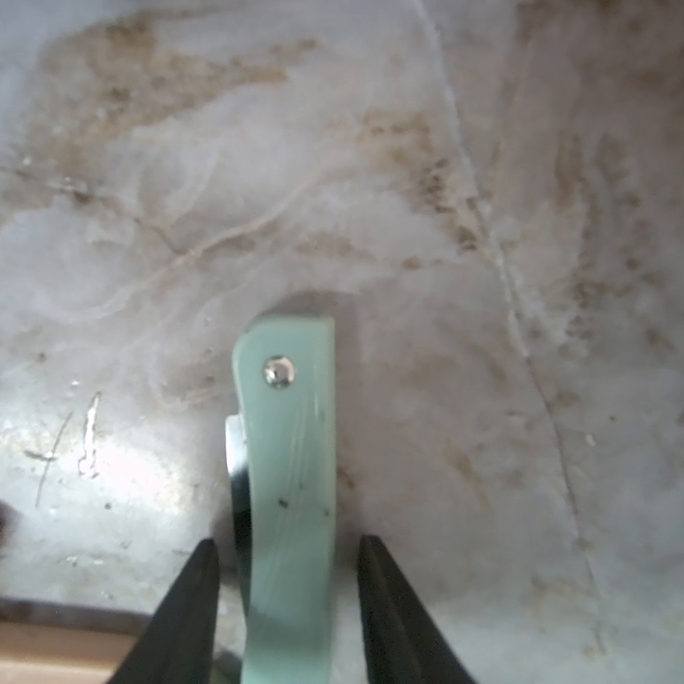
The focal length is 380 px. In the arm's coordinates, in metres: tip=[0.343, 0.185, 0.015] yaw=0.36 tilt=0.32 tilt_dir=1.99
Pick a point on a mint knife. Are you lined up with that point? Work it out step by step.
Mint knife: at (287, 474)
Going straight down, the gripper lands at: (292, 559)
Gap right in the picture ≈ -0.001 m
Gap up in the picture ≈ 0.025 m
Picture right, in the arm's axes = (cos(yaw), sin(yaw)) = (cos(0.36), sin(0.36)) = (0.936, 0.352)
Picture up, in the arm's axes = (-sin(yaw), cos(yaw)) = (-0.352, 0.936)
Move = gap right · picture right + gap up · picture up = -0.001 · (0.936, 0.352) + 0.025 · (-0.352, 0.936) = (-0.010, 0.023) m
Goal = tip + move = (0.343, 0.185) + (-0.010, 0.023) = (0.333, 0.208) m
Distance to move = √((-0.010)² + 0.023²) = 0.025 m
Lined up (within 0.02 m)? 0.025 ≥ 0.02, so no
